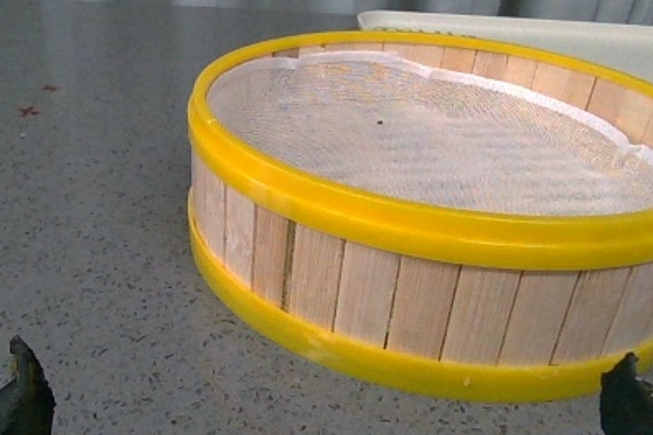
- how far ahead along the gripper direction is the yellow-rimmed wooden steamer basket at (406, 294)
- 8.5 cm ahead.
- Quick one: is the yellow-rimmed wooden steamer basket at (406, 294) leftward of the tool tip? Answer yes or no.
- No.
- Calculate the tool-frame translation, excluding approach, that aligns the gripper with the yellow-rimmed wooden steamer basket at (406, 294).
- The gripper should go 3.4 cm right and 3.8 cm down.
